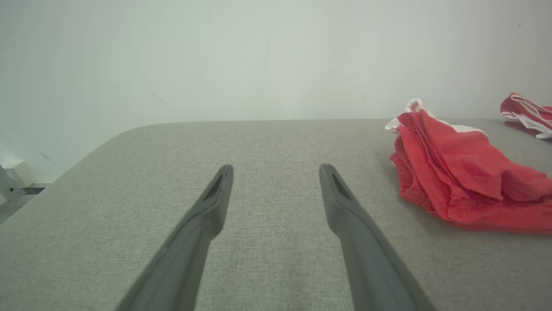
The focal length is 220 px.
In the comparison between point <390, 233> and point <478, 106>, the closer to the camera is point <390, 233>.
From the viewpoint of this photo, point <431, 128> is 25 cm away.
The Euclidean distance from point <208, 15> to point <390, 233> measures 60 cm.
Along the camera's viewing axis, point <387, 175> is 28 cm out.
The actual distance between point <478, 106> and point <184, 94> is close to 89 cm.
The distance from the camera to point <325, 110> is 65 cm.
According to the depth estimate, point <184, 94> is 61 cm from the camera.
